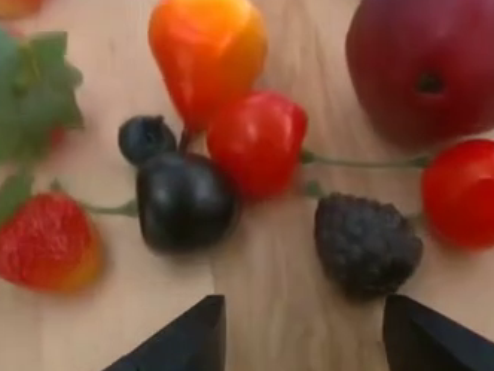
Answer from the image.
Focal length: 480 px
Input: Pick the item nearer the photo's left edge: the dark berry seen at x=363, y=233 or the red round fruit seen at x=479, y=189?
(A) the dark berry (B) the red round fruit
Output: A
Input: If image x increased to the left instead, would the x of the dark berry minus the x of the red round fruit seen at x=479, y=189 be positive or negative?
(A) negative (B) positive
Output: B
